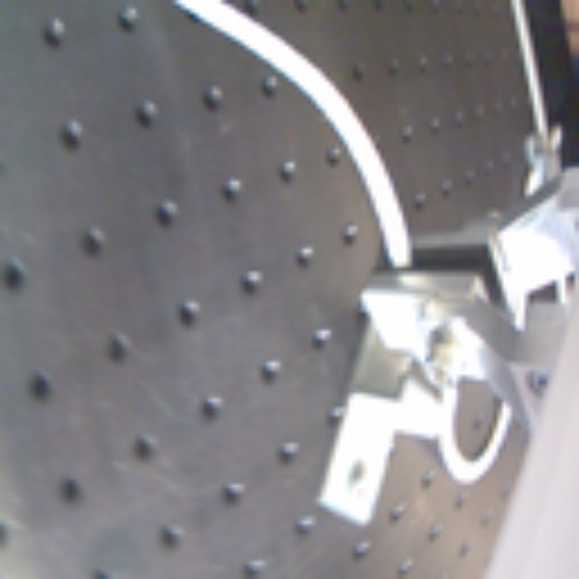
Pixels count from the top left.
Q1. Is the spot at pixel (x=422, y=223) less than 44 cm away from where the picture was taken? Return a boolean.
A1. True

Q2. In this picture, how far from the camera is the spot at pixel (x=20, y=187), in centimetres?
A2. About 11.9 cm.

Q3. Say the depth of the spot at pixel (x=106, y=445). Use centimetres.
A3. About 13.2 cm from the camera.

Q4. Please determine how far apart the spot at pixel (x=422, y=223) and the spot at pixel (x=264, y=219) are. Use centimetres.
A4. The distance is about 9.0 cm.

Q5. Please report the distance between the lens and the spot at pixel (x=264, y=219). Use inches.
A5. I'd estimate 6.6 in.

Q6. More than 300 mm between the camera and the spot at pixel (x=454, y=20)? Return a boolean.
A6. False

